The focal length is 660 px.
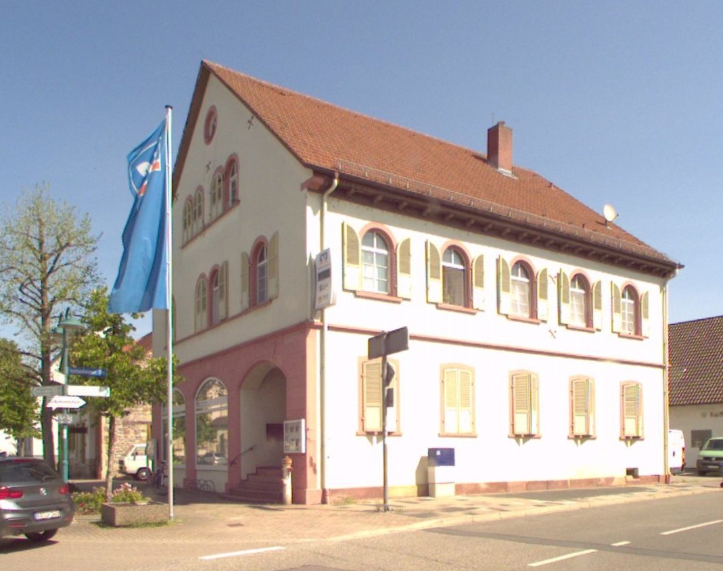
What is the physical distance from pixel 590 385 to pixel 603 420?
1.31m

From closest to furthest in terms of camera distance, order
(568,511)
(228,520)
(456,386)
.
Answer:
(228,520) → (568,511) → (456,386)

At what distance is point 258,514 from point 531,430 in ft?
33.2

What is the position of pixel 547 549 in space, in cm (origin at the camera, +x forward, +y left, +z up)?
(951, -288, -393)

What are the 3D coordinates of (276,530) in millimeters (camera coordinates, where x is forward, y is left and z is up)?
(11597, 1575, -4464)

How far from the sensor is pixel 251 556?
886 cm

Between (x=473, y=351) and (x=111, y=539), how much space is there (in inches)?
486

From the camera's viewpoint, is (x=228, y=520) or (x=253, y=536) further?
(x=228, y=520)

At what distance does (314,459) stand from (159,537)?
5963 mm

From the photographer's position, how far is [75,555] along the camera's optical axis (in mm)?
8944

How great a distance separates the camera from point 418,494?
17.7 m

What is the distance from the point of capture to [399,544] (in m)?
9.99

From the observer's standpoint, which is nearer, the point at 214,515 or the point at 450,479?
the point at 214,515

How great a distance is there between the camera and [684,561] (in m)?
8.35

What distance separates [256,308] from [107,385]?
5289mm

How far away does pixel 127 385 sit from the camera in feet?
50.7

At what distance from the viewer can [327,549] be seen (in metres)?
9.59

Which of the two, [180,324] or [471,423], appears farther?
[180,324]

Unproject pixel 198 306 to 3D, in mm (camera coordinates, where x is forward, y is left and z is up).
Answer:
(23603, 5765, -775)

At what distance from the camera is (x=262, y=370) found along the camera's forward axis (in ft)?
64.0

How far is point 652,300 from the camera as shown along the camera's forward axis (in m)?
25.6

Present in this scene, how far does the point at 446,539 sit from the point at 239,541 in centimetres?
352

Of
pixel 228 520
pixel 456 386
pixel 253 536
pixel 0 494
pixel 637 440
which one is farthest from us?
pixel 637 440
